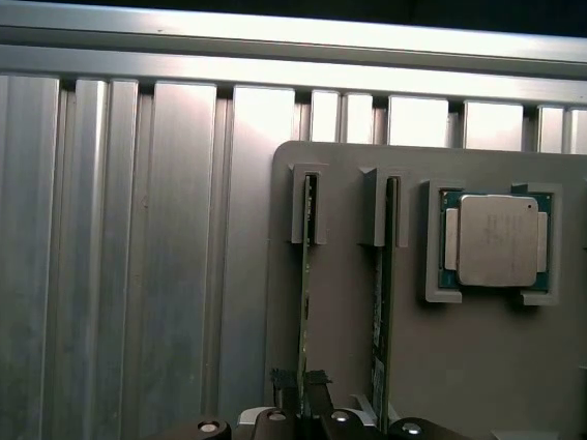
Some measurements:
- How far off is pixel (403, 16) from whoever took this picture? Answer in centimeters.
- about 105.5 cm
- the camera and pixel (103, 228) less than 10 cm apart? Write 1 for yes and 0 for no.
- 0
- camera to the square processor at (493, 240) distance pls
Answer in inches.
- about 7.7 in
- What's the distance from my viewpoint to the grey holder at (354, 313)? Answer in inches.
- about 8.0 in
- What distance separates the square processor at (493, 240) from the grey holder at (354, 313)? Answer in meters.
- about 0.075 m
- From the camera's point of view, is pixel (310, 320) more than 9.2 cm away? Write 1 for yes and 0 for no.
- 1
